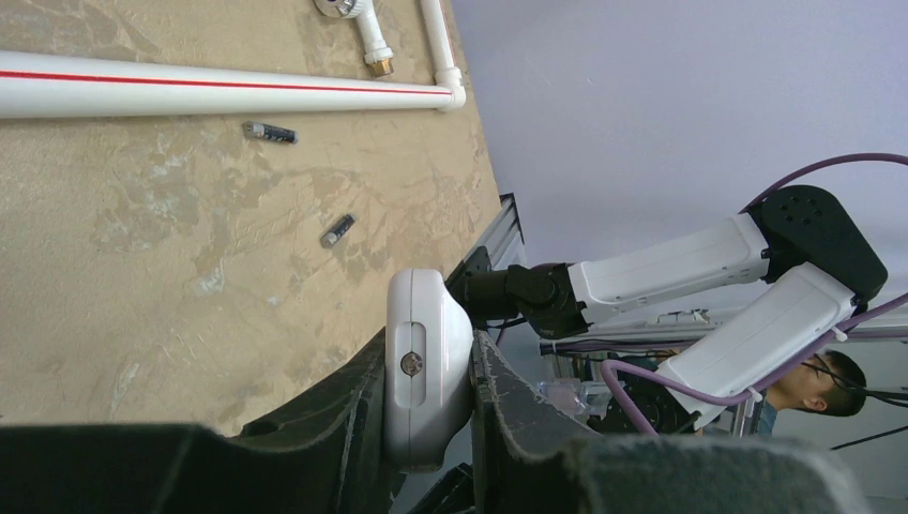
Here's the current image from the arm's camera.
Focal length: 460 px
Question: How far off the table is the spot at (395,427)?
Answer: around 18.2 centimeters

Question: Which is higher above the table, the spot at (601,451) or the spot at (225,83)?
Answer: the spot at (601,451)

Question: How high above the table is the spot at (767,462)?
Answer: around 24.8 centimeters

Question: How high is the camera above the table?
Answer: around 24.3 centimeters

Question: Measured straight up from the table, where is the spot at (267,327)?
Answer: around 0.0 centimeters

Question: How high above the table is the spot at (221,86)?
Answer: around 2.7 centimeters

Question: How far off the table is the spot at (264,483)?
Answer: around 20.5 centimeters

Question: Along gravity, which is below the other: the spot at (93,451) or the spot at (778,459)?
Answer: the spot at (93,451)

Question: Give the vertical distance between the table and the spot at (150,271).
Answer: around 0.0 centimeters

